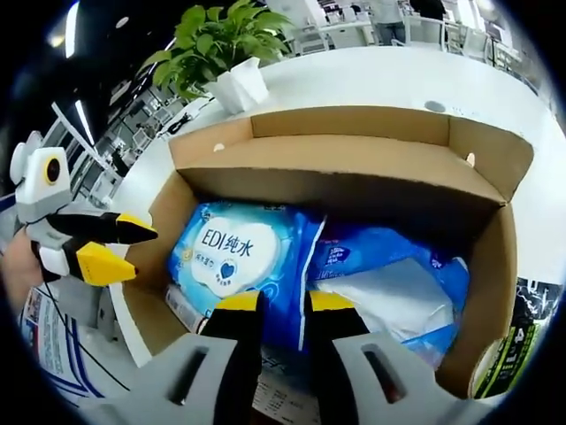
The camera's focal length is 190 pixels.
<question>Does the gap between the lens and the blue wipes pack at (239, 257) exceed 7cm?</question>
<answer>yes</answer>
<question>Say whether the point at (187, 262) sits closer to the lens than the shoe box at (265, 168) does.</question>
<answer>no</answer>
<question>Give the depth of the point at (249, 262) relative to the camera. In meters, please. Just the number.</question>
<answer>0.142</answer>
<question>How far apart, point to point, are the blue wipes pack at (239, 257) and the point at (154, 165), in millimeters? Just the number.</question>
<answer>731</answer>
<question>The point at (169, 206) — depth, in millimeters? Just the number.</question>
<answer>192</answer>
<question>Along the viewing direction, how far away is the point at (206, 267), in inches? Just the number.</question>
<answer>6.3</answer>
